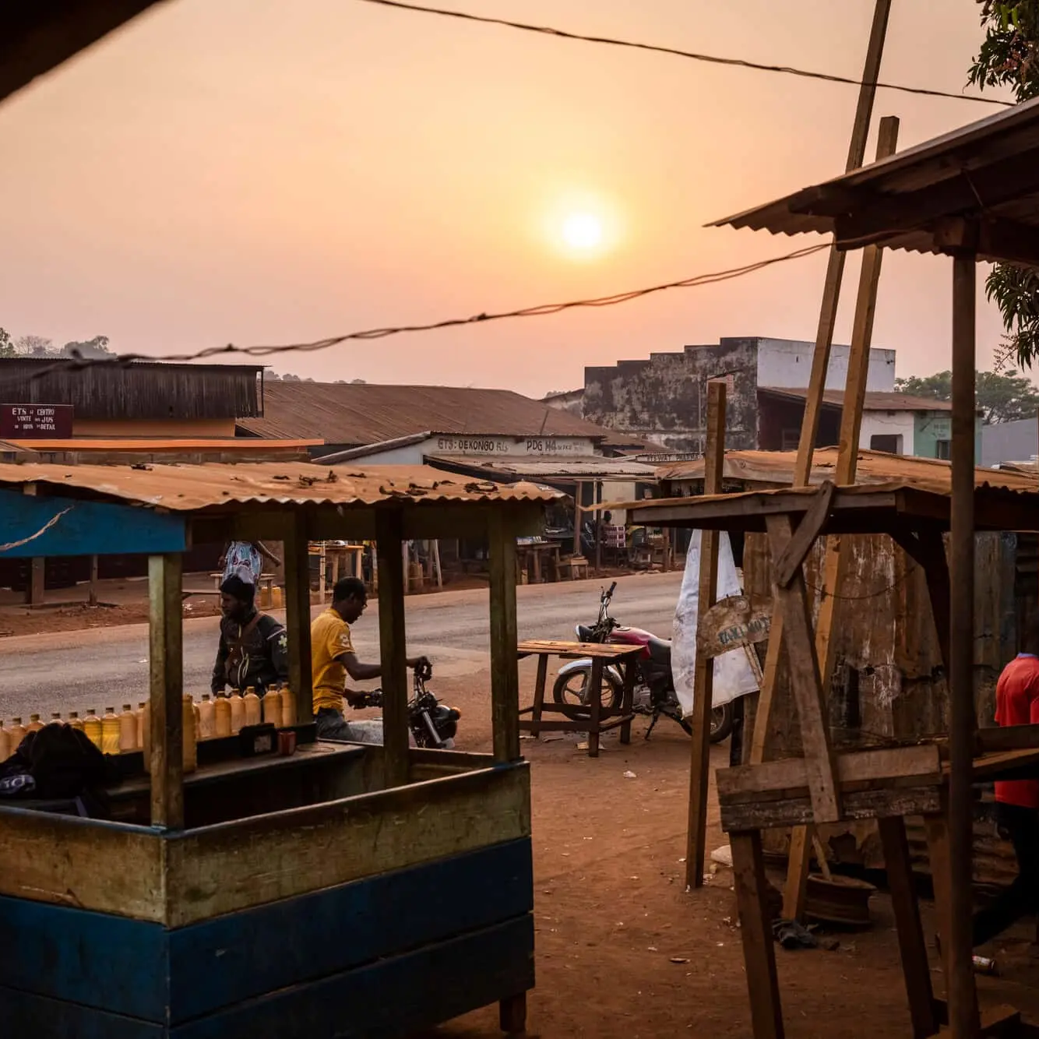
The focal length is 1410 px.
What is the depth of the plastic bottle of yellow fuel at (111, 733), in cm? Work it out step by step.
Edge pixels: (110, 707), (110, 754)
Real size ≈ 22.7 cm
Size in pixels = 754 - 707 = 47 px
Depth = focal length * real size / size in pixels = 1410 * 22.7 / 47 = 681.0 cm
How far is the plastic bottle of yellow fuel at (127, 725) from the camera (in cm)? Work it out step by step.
Edge pixels: (125, 704), (129, 752)
Real size ≈ 23.3 cm
Size in pixels = sqrt((129 - 125)^2 + (752 - 704)^2) = 48 px
Depth = focal length * real size / size in pixels = 1410 * 23.3 / 48 = 684.4 cm
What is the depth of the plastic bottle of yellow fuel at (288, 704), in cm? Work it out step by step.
Edge pixels: (288, 686), (287, 727)
Real size ≈ 21.5 cm
Size in pixels = sqrt((288 - 287)^2 + (727 - 686)^2) = 41 px
Depth = focal length * real size / size in pixels = 1410 * 21.5 / 41 = 739.4 cm
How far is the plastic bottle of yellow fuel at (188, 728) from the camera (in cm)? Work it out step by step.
Edge pixels: (190, 694), (189, 773)
Real size ≈ 38.3 cm
Size in pixels = sqrt((190 - 189)^2 + (773 - 694)^2) = 79 px
Depth = focal length * real size / size in pixels = 1410 * 38.3 / 79 = 683.6 cm
